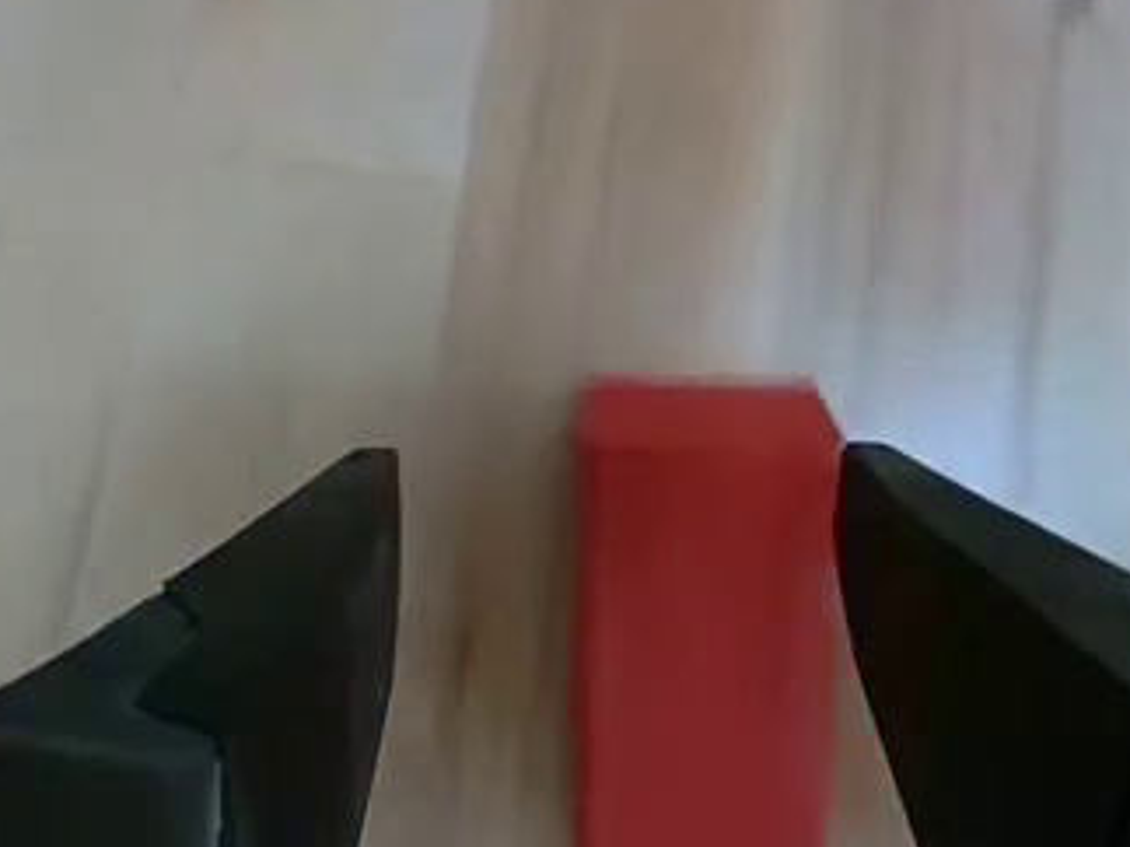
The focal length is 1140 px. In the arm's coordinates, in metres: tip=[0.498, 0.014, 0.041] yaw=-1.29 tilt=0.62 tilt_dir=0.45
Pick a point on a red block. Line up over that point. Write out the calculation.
Red block: pixel (701, 635)
Going straight down, the gripper lands at: (609, 511)
Error right in the picture ≈ 0.010 m
Error up in the picture ≈ -0.013 m
Picture right, in the arm's axes = (cos(yaw), sin(yaw)) = (cos(-1.29), sin(-1.29)) = (0.277, -0.961)
Picture up, in the arm's axes = (-sin(yaw), cos(yaw)) = (0.961, 0.277)
Move = error right · picture right + error up · picture up = 0.010 · (0.277, -0.961) + (-0.013) · (0.961, 0.277) = (-0.010, -0.013) m
Goal = tip + move = (0.498, 0.014) + (-0.010, -0.013) = (0.488, 0.001) m
Length of the move = √((-0.010)² + (-0.013)²) = 0.016 m
Lined up before moving (within 0.02 m)? 0.016 < 0.02, so yes
